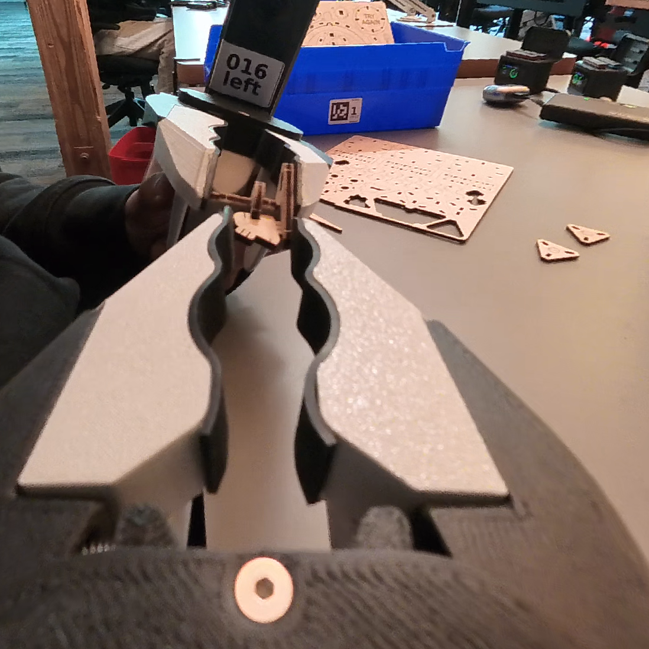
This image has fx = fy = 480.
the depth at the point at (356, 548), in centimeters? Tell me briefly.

6.2cm, roughly.

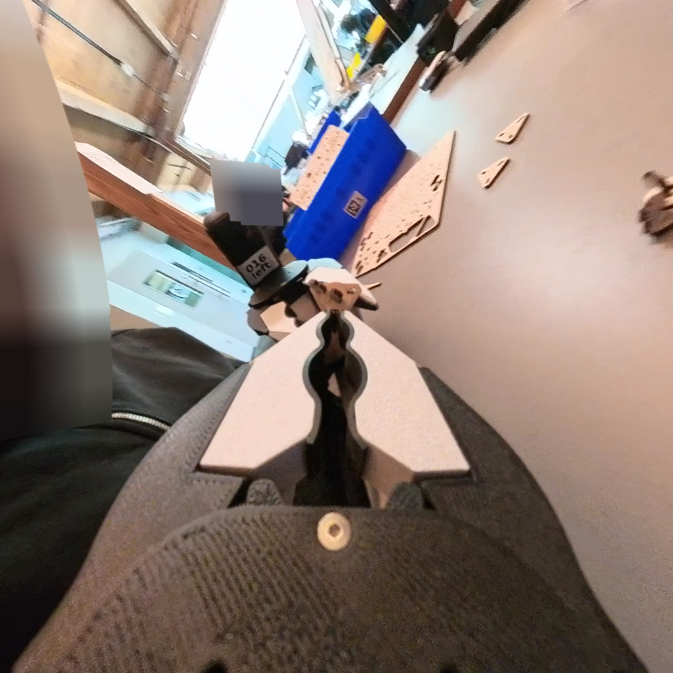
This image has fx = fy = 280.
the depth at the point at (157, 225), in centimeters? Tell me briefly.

177.4cm, roughly.

